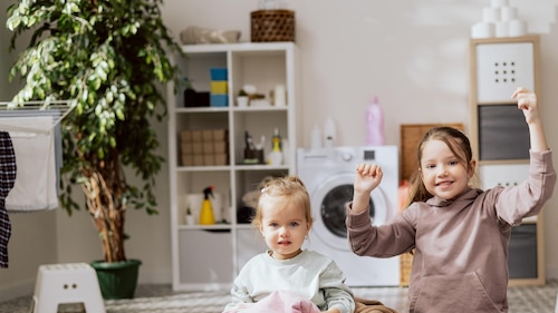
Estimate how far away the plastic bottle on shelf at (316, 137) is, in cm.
541.8
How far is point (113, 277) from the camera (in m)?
4.934
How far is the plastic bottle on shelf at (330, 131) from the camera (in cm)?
552.7
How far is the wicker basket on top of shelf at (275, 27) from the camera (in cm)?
536.3
